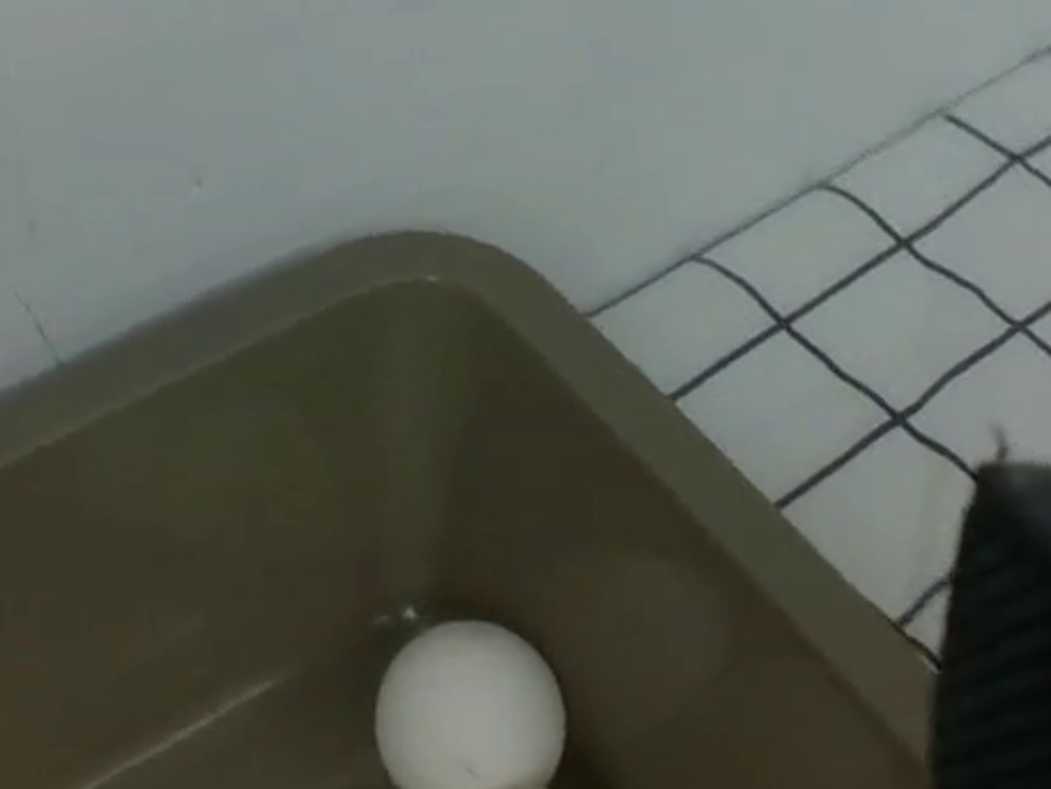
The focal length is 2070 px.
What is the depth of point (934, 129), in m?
0.61
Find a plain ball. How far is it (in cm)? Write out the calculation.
Position in the image: (470, 714)
Opposite edges: (380, 753), (553, 677)
Size in pixels = sqrt((553 - 380)^2 + (753 - 677)^2) = 189 px
True size ≈ 3.9 cm
Depth = focal length * true size / size in pixels = 2070 * 3.9 / 189 = 42.7 cm
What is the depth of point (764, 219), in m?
0.58
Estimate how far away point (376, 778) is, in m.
0.45
